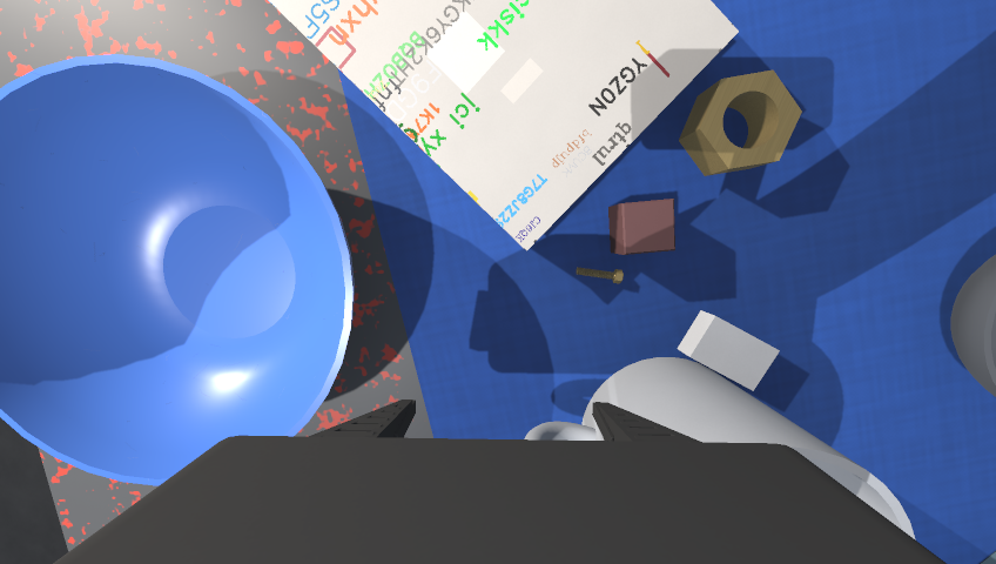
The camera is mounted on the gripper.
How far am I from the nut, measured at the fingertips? 0.177 meters.
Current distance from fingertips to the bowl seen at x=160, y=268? 0.191 meters.
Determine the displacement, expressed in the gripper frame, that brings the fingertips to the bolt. 0.049 meters to the right, 0.048 meters up, 0.047 meters forward.
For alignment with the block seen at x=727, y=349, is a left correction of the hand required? No.
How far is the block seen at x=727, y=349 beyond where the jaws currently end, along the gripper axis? 0.038 meters.
